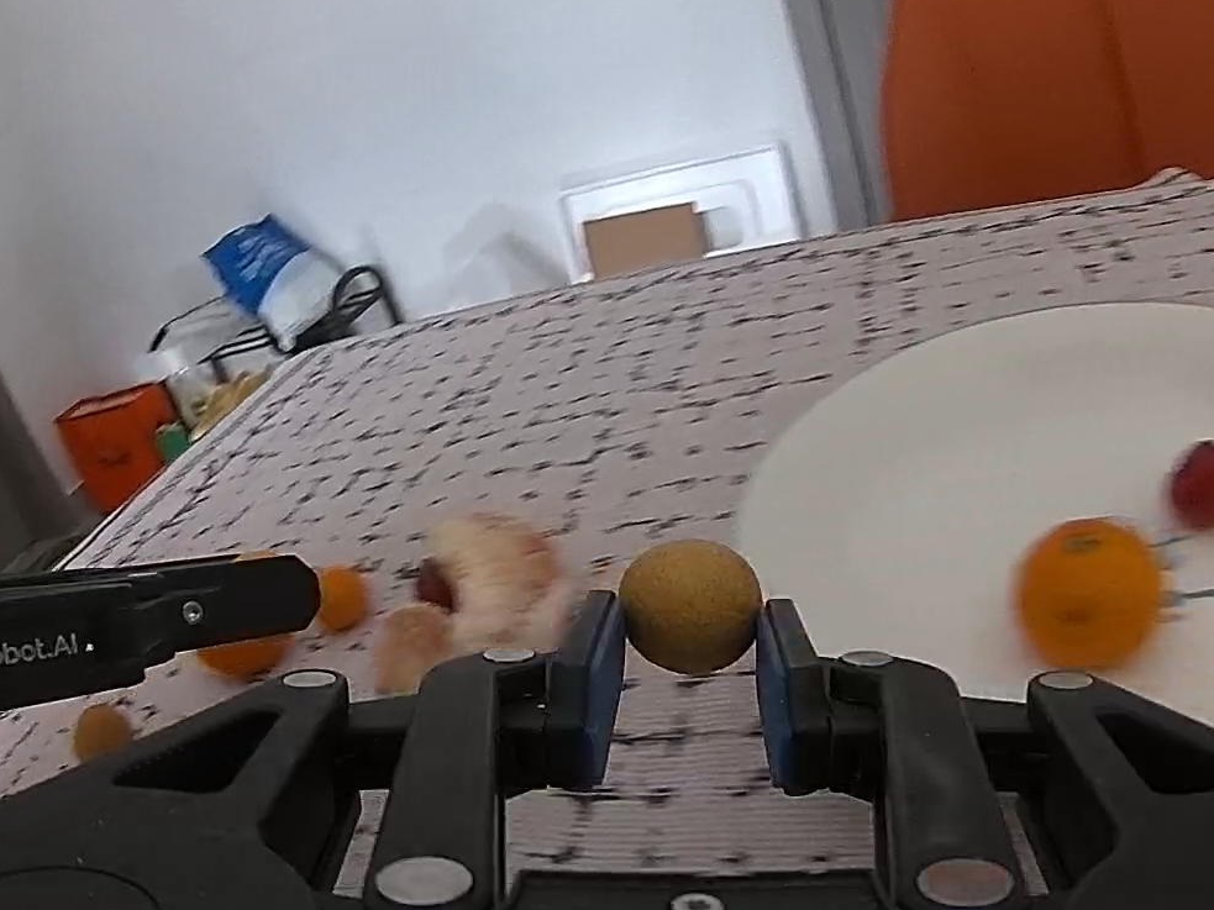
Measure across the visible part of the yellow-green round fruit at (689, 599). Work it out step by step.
Actual span ≈ 2.0 cm
Opposite edges: (672, 671), (704, 541)
Apparent span = √((704 − 672)² + (671 − 541)²) = 134 px
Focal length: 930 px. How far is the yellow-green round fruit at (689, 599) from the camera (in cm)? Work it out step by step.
Distance = focal length × actual span / apparent span = 930 × 2.0 / 134 = 13.9 cm
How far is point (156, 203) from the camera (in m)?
2.038
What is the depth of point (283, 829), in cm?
6.5
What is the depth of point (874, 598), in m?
0.254
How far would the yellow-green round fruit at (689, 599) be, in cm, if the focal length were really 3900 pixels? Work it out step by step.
Distance = focal length × actual span / apparent span = 3900 × 2.0 / 134 = 58.2 cm
